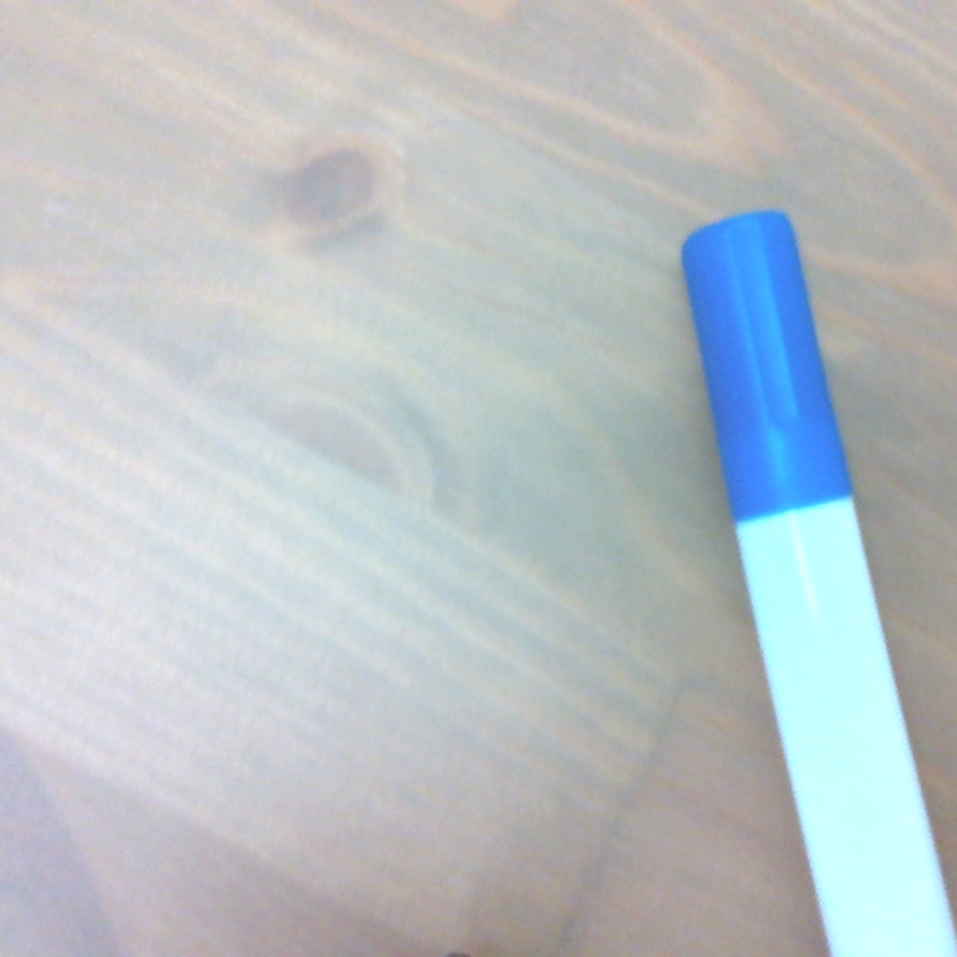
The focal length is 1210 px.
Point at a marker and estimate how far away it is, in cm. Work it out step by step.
Location: (854, 778)
Opposite edges: (752, 608), (870, 580)
Size in pixels = √((870 − 752)² + (608 − 580)²) = 121 px
Real size ≈ 1.5 cm
Depth = focal length × real size / size in pixels = 1210 × 1.5 / 121 = 15.0 cm
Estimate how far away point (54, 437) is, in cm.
16.2
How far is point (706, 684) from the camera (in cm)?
16.6
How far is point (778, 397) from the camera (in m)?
0.151
